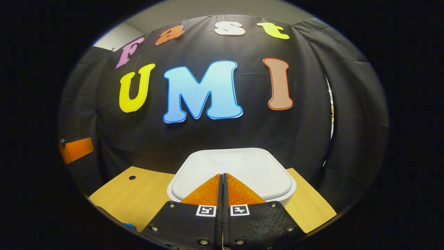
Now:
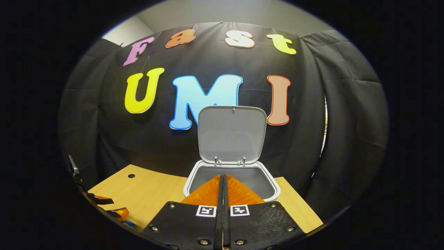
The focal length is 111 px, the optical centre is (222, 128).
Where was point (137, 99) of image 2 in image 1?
[131, 97]
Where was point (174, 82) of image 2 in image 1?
[165, 75]
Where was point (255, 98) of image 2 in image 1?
[252, 82]
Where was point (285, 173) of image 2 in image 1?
[294, 164]
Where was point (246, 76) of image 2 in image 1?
[240, 61]
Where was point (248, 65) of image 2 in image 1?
[241, 50]
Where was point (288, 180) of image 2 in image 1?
[298, 171]
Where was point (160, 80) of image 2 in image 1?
[152, 76]
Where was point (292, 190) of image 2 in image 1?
[304, 182]
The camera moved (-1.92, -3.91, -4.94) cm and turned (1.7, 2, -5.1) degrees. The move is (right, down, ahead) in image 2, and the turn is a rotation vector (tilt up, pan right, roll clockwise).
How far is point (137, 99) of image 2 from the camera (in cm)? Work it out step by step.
Same point in image 1: (131, 97)
Lens distortion: too large to triangulate
Depth by eye ≈ 48.4 cm
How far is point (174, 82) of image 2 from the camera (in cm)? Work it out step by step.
Same point in image 1: (165, 75)
Lens distortion: too large to triangulate
Depth by eye ≈ 47.7 cm
